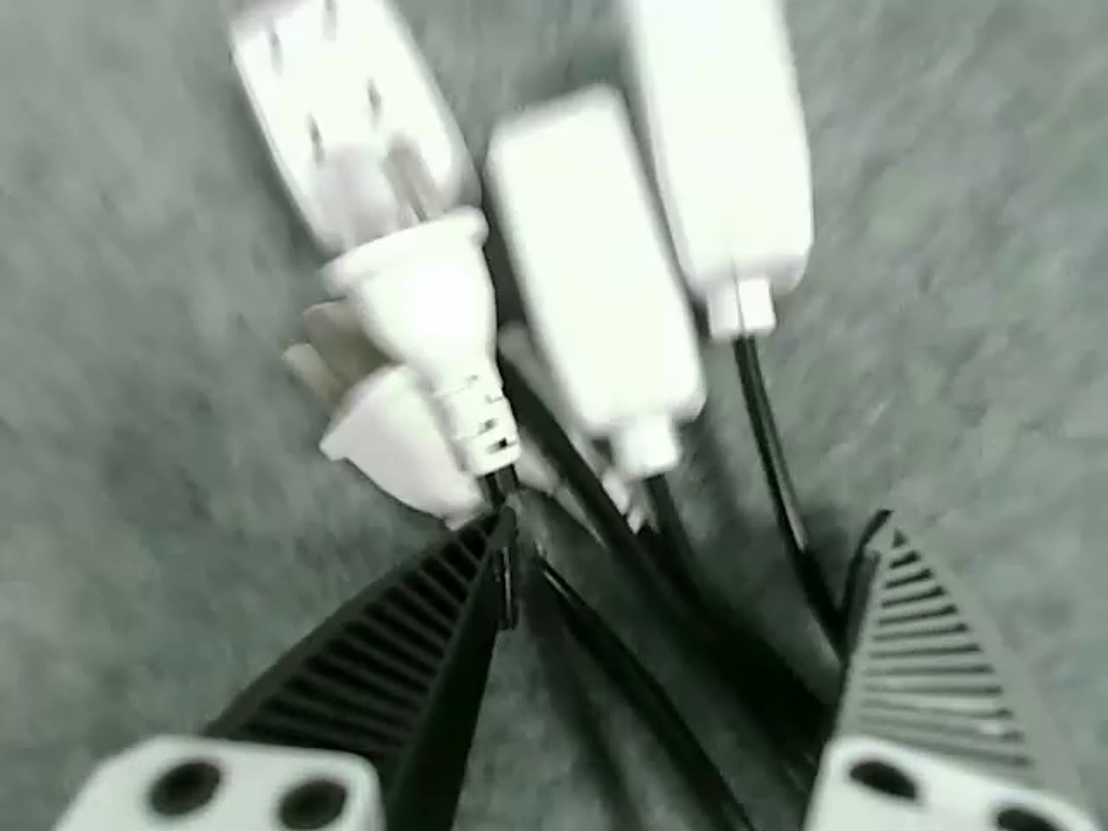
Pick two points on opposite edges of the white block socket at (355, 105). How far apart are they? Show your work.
Actual size ≈ 3.1 cm
Edges: (265, 143), (430, 74)
Apparent size = sqrt((430 - 265)^2 + (143 - 74)^2) = 179 px
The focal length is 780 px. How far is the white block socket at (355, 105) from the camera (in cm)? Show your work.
Distance from the camera = focal length * actual size / apparent size = 780 * 3.1 / 179 = 13.5 cm
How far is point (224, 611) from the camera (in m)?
0.151
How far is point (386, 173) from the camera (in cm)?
12.9
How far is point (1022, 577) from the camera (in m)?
0.118
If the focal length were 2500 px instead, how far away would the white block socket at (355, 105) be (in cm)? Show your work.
Distance from the camera = focal length * actual size / apparent size = 2500 * 3.1 / 179 = 43.3 cm
